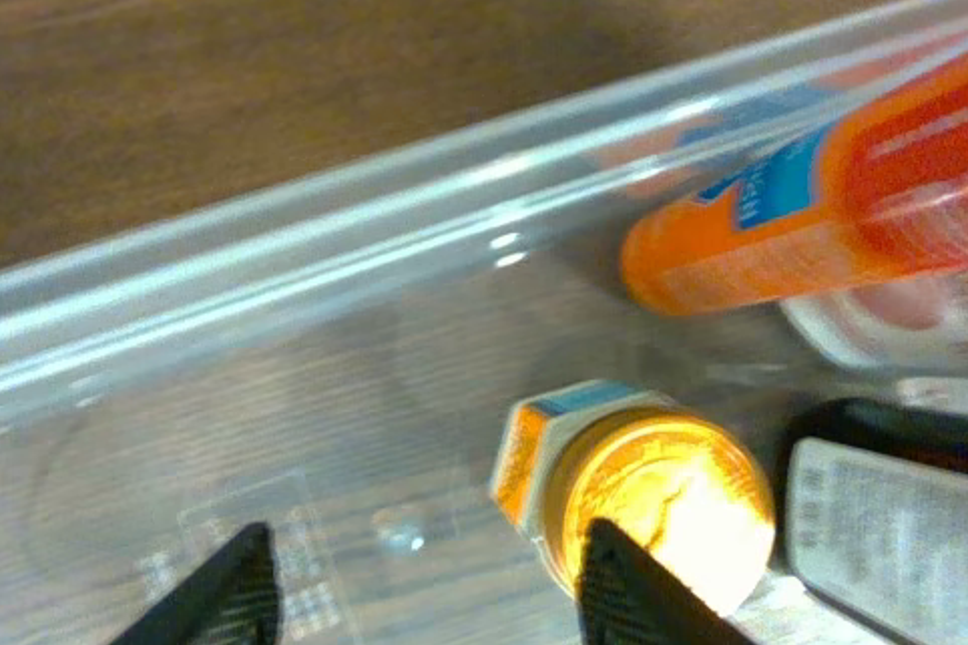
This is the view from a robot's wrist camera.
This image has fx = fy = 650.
The approach-axis offset between the TCP and the bottle near (926, 537) is 2.7 centimeters.
Taken left-right from the claw, the bottle near (926, 537) is located 9.9 centimeters to the right.
